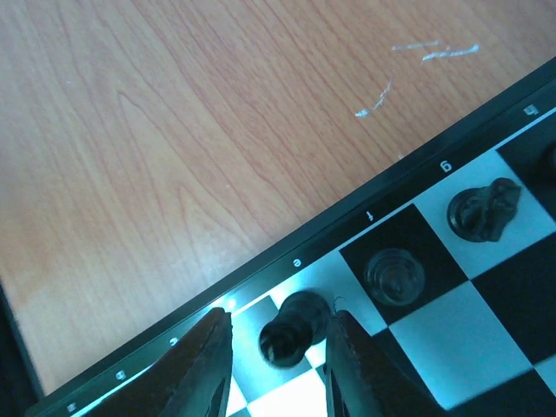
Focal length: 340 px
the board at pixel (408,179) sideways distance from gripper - 44 mm right
